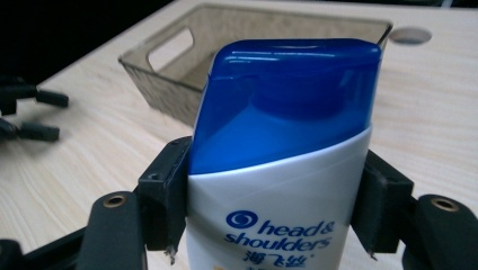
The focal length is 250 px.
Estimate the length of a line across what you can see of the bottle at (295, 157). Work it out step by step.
Actual size ≈ 5.1 cm
Edge pixels: (193, 143), (362, 166)
Size in the image = sqrt((362 - 193)^2 + (166 - 143)^2) = 171 px
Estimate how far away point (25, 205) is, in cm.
27.9
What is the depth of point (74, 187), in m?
0.281
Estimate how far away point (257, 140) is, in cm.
6.8
